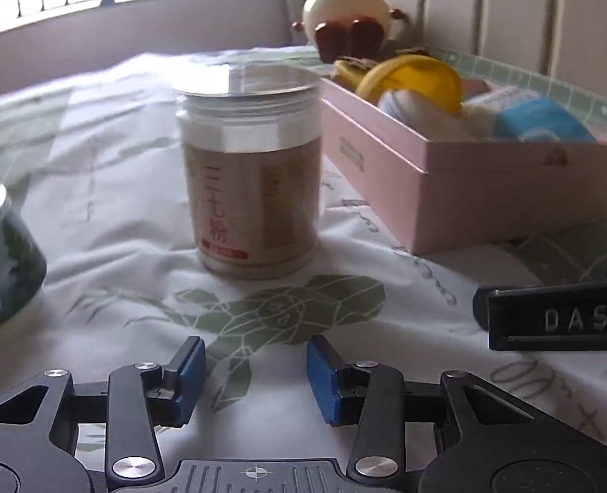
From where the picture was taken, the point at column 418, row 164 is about 20.8 centimetres away.
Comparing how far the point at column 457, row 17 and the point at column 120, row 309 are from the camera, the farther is the point at column 457, row 17.
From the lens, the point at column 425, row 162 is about 20.2 centimetres away.
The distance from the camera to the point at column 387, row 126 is 23.5 centimetres.
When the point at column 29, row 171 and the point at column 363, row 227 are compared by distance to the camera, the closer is the point at column 363, row 227.
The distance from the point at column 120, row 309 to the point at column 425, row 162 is 17.1 centimetres.
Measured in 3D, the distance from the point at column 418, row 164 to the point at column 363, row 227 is 5.8 centimetres.
